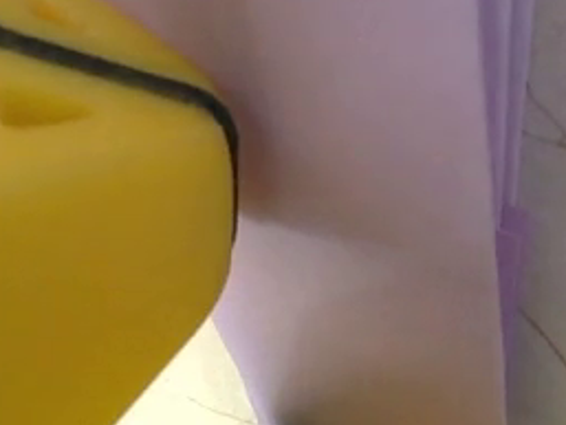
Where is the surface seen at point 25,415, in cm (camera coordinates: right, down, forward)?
(-1.4, 1.1, 4.8)

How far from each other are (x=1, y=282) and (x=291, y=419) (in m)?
0.056

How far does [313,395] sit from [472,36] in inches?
1.63

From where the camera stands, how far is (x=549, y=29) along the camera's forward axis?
62 mm

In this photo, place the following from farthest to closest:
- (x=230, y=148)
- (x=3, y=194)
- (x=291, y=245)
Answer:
1. (x=291, y=245)
2. (x=230, y=148)
3. (x=3, y=194)

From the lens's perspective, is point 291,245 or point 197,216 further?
point 291,245

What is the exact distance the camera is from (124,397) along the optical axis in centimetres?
5.7

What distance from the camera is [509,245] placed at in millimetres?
71

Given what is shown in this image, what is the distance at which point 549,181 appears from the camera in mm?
67

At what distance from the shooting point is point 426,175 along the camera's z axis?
72 millimetres

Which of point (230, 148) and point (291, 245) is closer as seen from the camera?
point (230, 148)

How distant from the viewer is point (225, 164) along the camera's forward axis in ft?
0.184

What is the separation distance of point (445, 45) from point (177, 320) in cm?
2.9

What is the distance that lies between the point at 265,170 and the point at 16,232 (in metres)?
0.041

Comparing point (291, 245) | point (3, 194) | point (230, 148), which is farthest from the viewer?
point (291, 245)

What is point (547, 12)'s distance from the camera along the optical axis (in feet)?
0.204

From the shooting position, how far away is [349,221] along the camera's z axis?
78 millimetres

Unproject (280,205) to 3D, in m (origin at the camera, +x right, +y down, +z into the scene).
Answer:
(0.000, -0.001, 0.081)

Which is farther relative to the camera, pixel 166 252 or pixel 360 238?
pixel 360 238

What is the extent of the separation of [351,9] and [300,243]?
0.023 meters

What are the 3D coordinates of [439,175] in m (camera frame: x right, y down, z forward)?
(0.013, -0.003, 0.071)

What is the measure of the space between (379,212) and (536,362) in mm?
18

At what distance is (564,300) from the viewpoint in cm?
7.0
